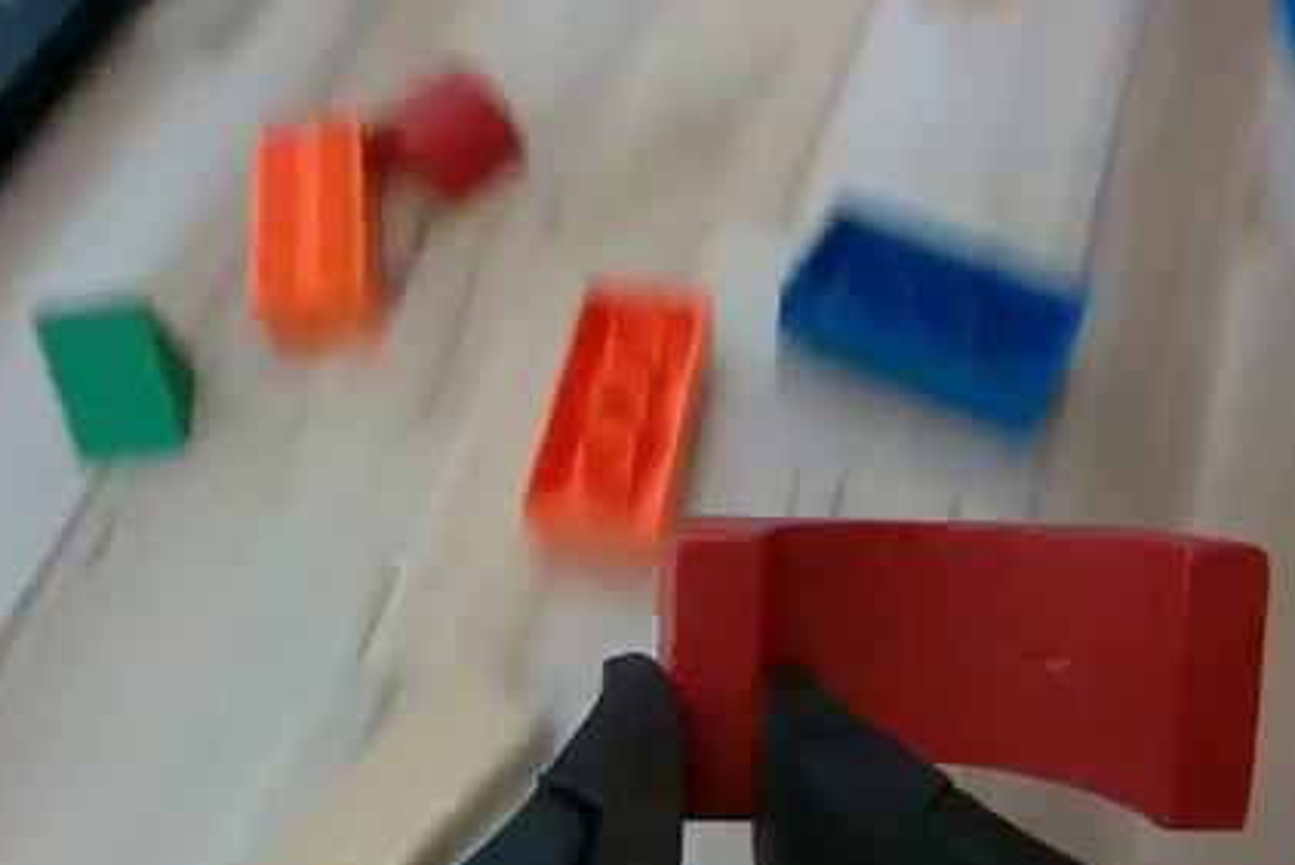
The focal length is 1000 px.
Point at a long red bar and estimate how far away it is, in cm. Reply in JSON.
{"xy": [973, 657], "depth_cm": 10.8}
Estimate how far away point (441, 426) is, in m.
0.259
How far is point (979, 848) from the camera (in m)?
0.065
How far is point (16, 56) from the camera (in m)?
0.320
